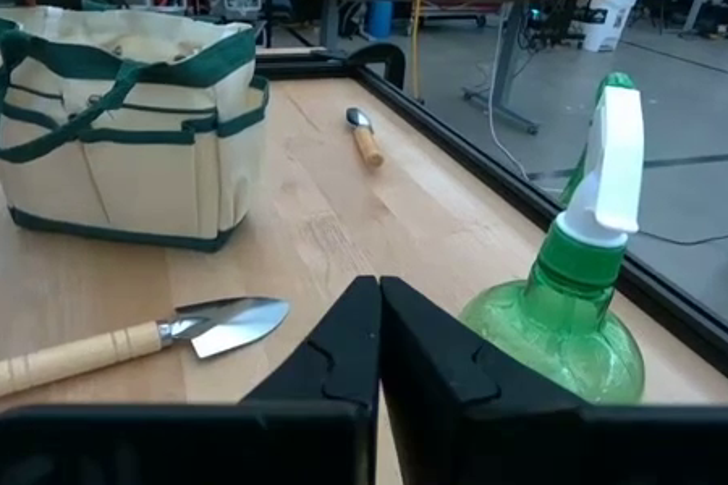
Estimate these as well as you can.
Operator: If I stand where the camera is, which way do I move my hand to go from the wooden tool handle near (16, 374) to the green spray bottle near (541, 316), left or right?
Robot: right
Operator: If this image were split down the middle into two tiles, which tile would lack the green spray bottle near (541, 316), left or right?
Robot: left
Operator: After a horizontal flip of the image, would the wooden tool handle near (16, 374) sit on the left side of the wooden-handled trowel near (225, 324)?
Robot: no
